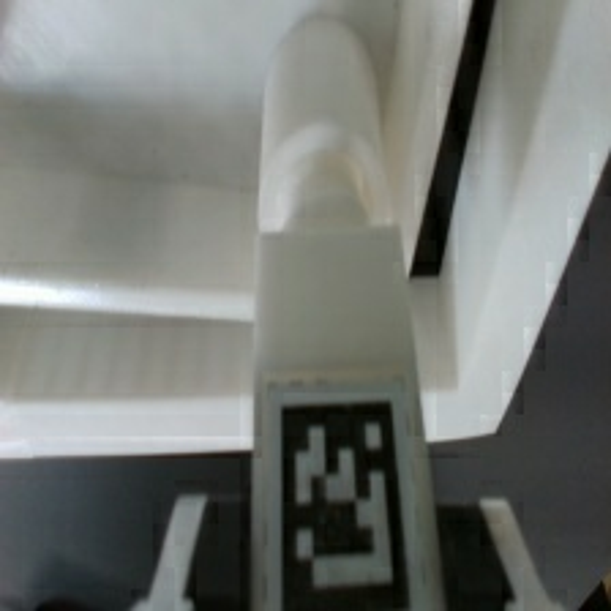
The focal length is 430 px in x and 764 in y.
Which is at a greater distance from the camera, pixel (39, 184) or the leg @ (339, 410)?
Pixel (39, 184).
